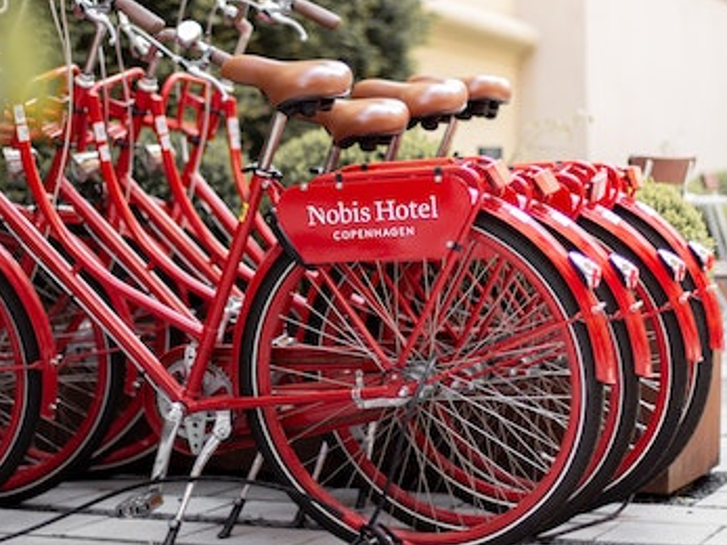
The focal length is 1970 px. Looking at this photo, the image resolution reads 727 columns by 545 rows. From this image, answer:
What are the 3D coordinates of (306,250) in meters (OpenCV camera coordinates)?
(-0.12, -0.05, 4.14)

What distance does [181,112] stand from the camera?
520cm

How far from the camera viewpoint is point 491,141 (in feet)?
48.3

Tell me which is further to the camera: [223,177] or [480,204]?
[223,177]

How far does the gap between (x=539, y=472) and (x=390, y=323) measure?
82 cm

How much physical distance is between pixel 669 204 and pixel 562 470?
2139mm

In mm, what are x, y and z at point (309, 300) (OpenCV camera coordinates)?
(-120, 62, 4332)

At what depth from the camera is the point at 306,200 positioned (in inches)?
163

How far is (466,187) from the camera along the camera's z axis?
158 inches

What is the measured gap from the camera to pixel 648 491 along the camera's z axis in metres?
5.15

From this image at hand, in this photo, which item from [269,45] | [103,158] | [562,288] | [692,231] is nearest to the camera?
[562,288]

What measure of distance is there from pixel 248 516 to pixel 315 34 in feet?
16.7

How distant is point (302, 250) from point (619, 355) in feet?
2.26

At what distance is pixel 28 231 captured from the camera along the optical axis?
4529 mm

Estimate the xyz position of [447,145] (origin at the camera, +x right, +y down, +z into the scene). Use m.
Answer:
(0.21, -0.32, 4.99)

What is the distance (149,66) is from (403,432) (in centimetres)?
139

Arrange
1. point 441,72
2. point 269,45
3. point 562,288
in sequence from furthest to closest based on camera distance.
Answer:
point 441,72 > point 269,45 > point 562,288

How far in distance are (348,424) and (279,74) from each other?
0.77 meters

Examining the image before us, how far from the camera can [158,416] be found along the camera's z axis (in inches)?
191

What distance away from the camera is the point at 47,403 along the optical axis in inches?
176

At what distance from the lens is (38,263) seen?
462 centimetres

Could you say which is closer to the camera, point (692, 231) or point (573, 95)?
point (692, 231)
